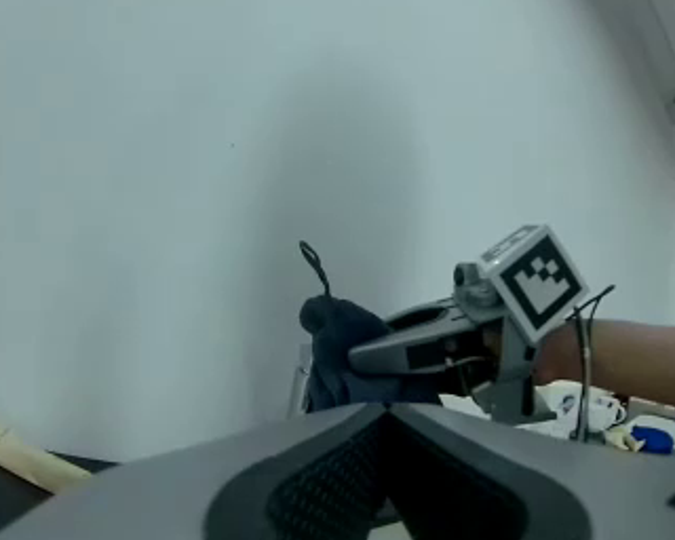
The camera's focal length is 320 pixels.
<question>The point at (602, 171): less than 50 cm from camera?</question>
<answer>no</answer>
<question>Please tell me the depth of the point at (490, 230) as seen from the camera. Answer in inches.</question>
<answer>Roughly 21.1 in.</answer>
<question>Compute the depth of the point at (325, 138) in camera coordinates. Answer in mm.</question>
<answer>Its depth is about 395 mm.</answer>
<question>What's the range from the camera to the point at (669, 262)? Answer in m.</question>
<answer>It's 1.245 m away.</answer>
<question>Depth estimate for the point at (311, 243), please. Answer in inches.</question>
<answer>About 15.7 in.</answer>
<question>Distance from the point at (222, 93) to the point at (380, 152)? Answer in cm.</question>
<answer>About 22.3 cm, straight-line.</answer>
